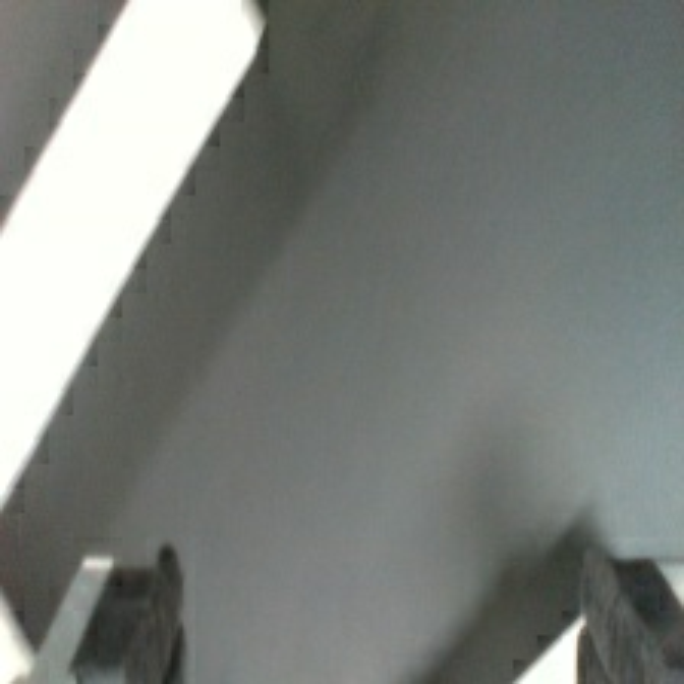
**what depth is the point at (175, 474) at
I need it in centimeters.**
That's 18.1 centimeters.

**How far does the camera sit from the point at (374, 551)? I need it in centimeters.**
18.2 centimeters.

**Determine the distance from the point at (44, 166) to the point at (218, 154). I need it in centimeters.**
roughly 6.0 centimeters

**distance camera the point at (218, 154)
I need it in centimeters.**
Maybe 16.8 centimeters.

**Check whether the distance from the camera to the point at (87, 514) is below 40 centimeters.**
Yep.

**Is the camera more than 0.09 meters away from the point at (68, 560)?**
Yep.

